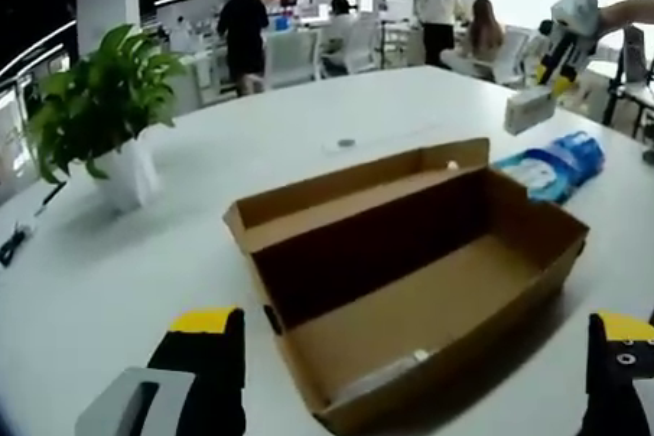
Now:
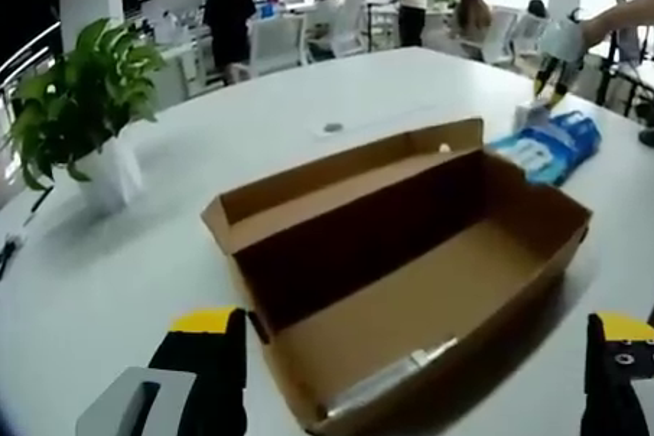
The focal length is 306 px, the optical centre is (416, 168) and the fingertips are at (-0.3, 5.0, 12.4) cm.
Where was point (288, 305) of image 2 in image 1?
[300, 303]
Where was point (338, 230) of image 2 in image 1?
[351, 236]
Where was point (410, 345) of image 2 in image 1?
[414, 344]
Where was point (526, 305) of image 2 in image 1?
[524, 311]
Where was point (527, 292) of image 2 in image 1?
[525, 299]
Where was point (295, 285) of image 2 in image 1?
[308, 285]
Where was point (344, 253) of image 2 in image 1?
[355, 258]
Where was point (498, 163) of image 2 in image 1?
[502, 181]
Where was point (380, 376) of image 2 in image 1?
[385, 369]
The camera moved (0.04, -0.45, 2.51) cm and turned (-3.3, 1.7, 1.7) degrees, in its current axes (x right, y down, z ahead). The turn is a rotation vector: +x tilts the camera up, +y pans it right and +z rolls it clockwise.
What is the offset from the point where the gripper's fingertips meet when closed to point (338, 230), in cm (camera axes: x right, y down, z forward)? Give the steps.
Match in image 1: (351, 236)
Lens distortion: small
Without the rotation = (351, 236) rotated by (3.3, -1.7, -1.7) degrees = (344, 220)
Parallax in y = 220 − 230 = -10 px
Pixels from centre = 220 − 168 = 52 px
Depth = (focal length × move down − pixels from centre × move ahead) / parallax = (306 × (-0.45) − 52 × 2.51) / (-10) = (-137.7 − 130.52) / (-10) = -268.22 / (-10) = 26.8 cm
Right of the camera ≈ -7.1 cm
Down from the camera ≈ 5.6 cm
Offset = (right, down, depth) − fingertips = (-7.1, 5.6, 26.8) − (-0.3, 5.0, 12.4) = (-6.8, 0.6, 14.4) cm
Between the fingers? no
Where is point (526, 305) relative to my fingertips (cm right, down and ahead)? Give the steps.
Match in image 1: (524, 311)
Lens distortion: too large to triangulate
Depth ≈ 24.9 cm
Right of the camera ≈ 10.1 cm
Down from the camera ≈ 12.5 cm
Offset = (right, down, depth) − fingertips = (10.1, 12.5, 24.9) − (-0.3, 5.0, 12.4) = (10.4, 7.5, 12.5) cm
Between the fingers? no
